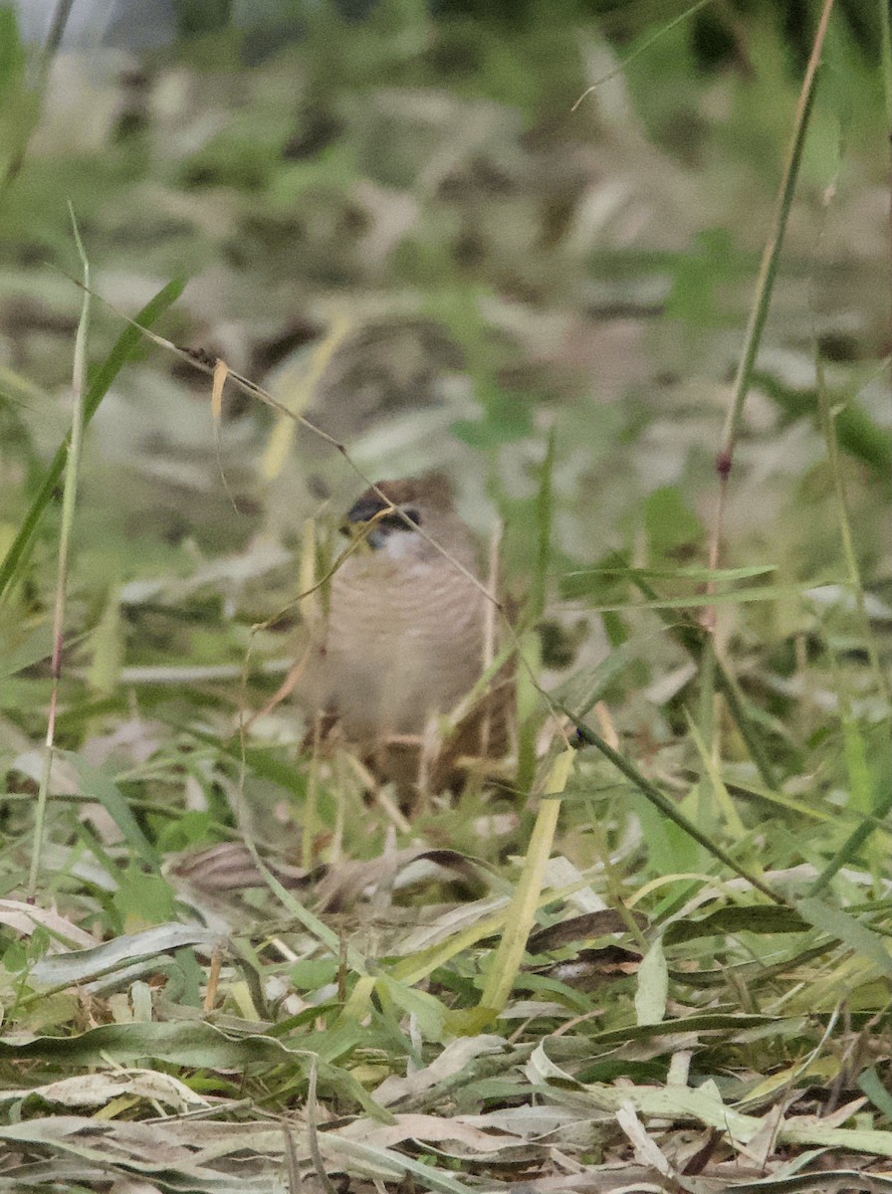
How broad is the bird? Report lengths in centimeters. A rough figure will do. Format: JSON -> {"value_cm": 5}
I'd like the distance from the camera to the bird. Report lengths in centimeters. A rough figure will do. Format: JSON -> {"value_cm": 57}
